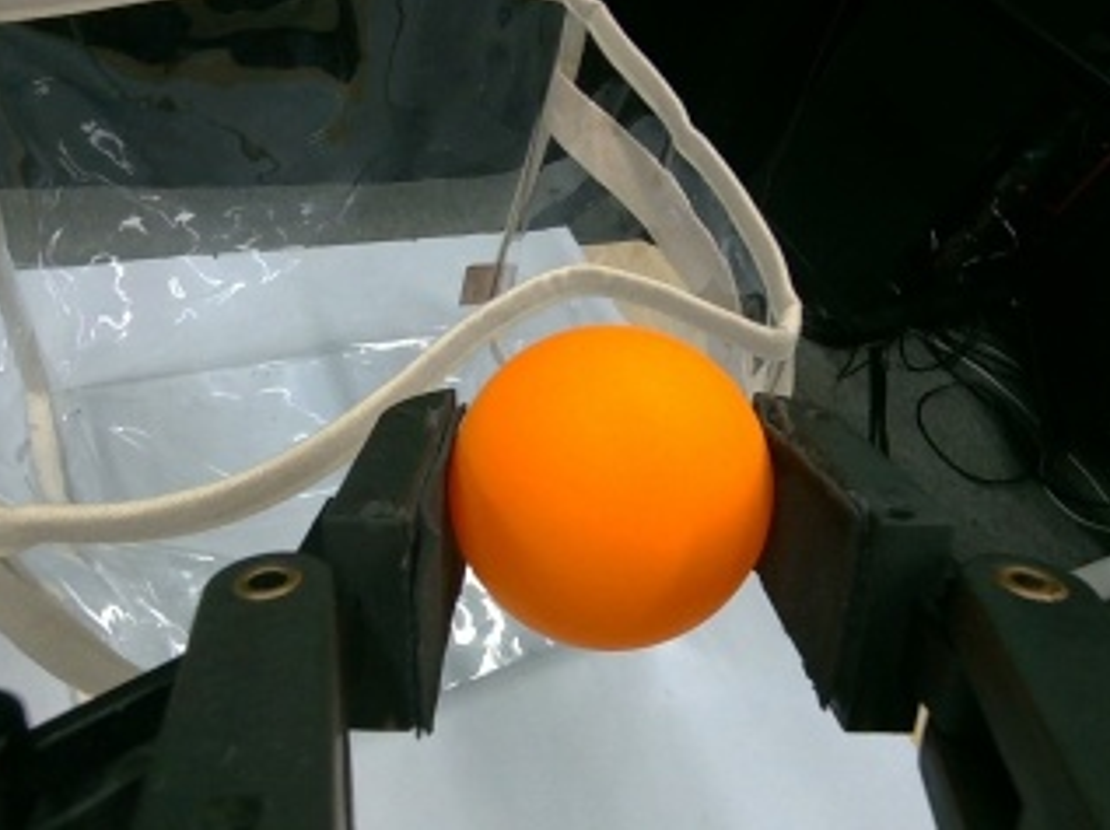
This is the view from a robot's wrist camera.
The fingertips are 9.5in off the tabletop.
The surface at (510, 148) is 5.5in above the tabletop.
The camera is 12.7in above the tabletop.
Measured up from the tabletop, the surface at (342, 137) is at 5.5in.
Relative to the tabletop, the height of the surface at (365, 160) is 5.0in.
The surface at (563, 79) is 7.3in above the tabletop.
